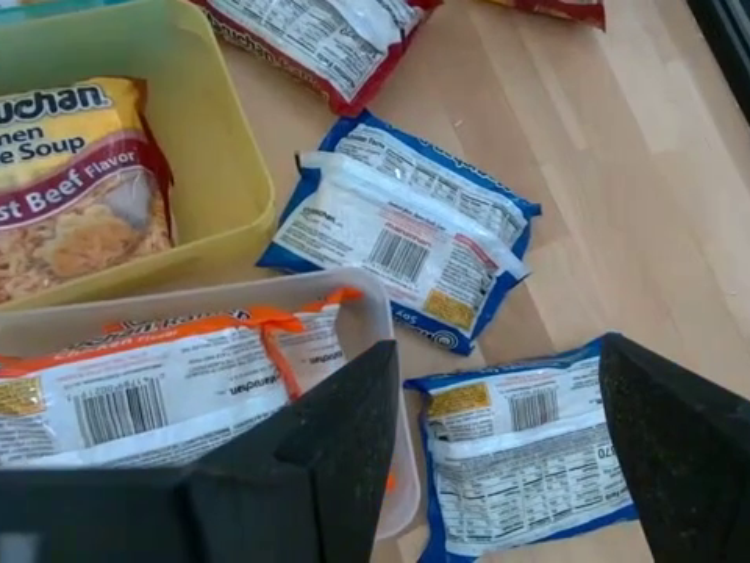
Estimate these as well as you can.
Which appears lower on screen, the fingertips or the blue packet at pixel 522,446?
the blue packet at pixel 522,446
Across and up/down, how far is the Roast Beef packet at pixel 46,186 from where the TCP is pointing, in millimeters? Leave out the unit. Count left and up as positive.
(+209, +12)
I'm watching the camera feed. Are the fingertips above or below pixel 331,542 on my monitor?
above
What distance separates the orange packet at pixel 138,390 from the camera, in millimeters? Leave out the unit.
199
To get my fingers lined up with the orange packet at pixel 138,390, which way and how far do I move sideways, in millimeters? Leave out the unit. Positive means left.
+134
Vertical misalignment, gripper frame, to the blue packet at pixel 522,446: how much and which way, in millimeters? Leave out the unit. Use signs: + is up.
-131
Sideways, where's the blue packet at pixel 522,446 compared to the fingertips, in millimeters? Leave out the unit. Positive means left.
-30
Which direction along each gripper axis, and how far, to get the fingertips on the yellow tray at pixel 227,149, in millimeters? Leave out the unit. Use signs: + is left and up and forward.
(+136, +25, +195)
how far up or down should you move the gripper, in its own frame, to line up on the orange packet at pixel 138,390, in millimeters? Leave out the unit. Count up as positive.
-55
